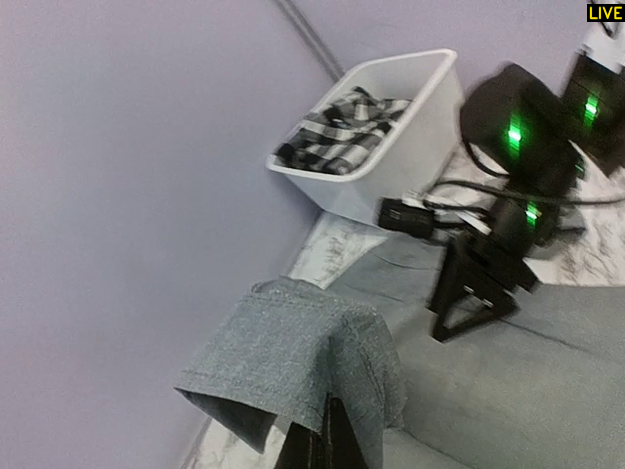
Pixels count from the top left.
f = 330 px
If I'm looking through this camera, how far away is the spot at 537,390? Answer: about 28.5 cm
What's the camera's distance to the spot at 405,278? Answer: about 48.9 cm
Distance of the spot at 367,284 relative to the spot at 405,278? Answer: about 6.5 cm
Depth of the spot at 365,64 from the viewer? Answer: about 66.6 cm
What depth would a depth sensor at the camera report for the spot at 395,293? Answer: about 48.3 cm
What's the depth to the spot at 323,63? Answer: about 71.5 cm
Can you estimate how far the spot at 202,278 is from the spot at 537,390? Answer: about 53.4 cm
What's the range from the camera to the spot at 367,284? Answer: about 52.3 cm
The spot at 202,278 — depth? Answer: about 55.7 cm
